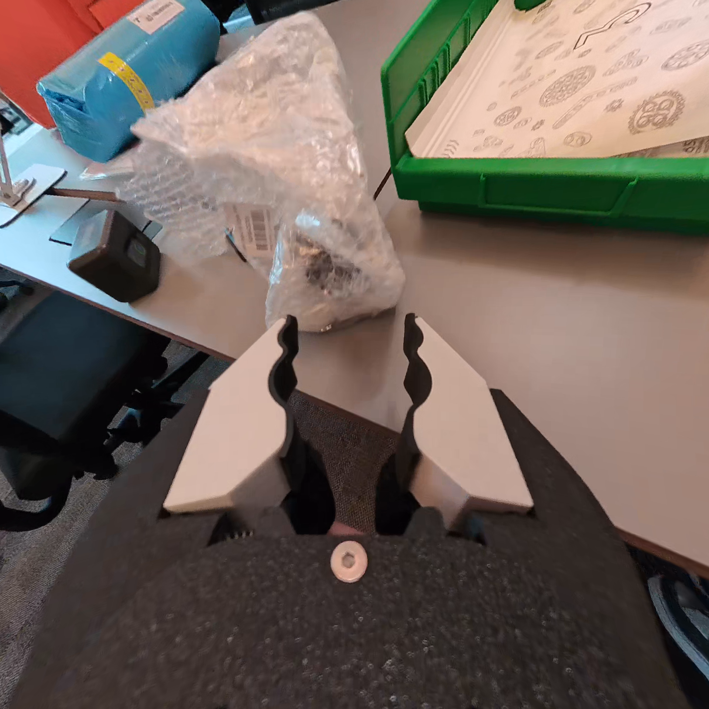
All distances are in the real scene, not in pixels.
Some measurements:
Pixel <323, 201> and pixel <245, 209> are 6.0 centimeters apart.
The scene depth at pixel <323, 201> is 15.4 centimeters.
Between pixel <245, 209> and pixel <451, 531>, the one more in the foreground is pixel <451, 531>.
The direct distance between pixel <2, 516> and pixel <604, 112> works out to 98.8 centimeters.
Measured from the camera, pixel <2, 516> sits behind pixel <565, 527> by 49.5 centimeters.
Along the camera's viewing axis, pixel <604, 112> is 17.0 centimeters out.
Taking depth into account, pixel <565, 527> and pixel <451, 531> are 2.2 centimeters apart.
By my estimate, pixel <341, 317> is 20.5 centimeters from the camera.
